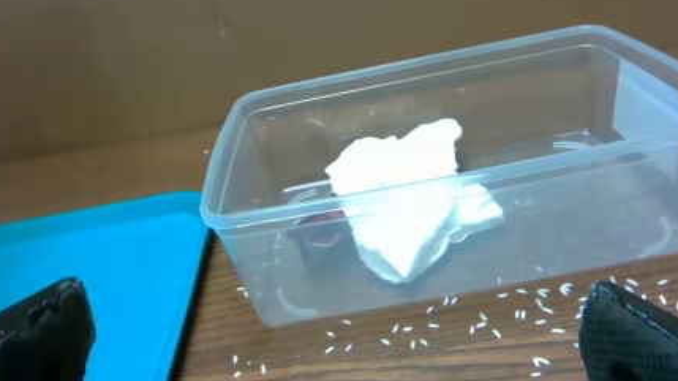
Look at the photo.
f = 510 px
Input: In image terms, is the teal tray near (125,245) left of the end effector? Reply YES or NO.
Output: YES
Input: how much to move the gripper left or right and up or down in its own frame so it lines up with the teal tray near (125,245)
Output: 18.5 cm left, then 21.6 cm down
